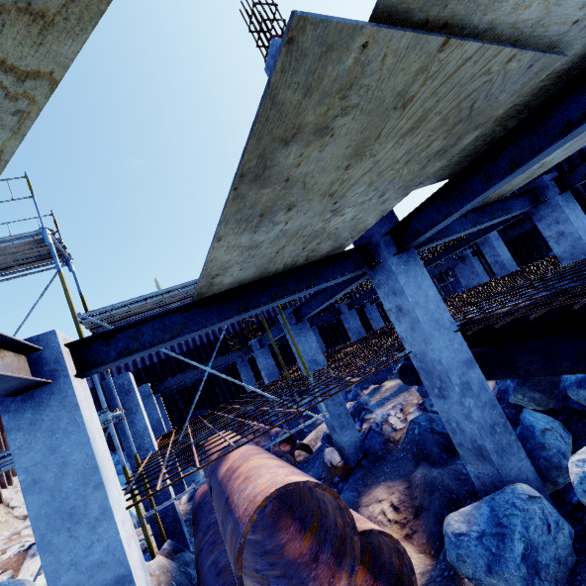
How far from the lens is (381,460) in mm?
8407

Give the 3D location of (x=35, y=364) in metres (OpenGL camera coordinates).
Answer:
(-2.59, -0.72, -3.14)

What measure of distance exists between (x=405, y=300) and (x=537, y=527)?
320cm

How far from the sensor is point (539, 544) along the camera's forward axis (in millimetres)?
3807

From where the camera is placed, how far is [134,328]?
12.4 feet

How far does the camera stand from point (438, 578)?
14.6 ft

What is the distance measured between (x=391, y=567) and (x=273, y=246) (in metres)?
4.59

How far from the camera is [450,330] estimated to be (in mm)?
4961

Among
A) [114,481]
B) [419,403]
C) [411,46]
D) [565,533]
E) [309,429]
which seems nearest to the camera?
[411,46]

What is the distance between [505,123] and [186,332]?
4.12m

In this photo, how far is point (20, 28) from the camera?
0.86 m

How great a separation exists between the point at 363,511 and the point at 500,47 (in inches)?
319

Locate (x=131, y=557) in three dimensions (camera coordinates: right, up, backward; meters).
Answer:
(-1.56, -2.54, -3.00)

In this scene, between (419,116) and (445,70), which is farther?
(419,116)

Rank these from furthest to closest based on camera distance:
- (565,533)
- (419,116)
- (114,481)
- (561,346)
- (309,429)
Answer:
(309,429), (561,346), (565,533), (114,481), (419,116)

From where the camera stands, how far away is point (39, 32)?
2.89ft

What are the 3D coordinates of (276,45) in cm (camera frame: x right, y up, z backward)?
(-30, 447, -574)

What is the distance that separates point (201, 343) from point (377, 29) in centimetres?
2302

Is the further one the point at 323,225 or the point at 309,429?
the point at 309,429

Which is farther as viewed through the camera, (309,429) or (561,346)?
(309,429)

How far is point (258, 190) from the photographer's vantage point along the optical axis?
2177mm

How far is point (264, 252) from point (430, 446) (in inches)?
258

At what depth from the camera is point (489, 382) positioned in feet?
28.4
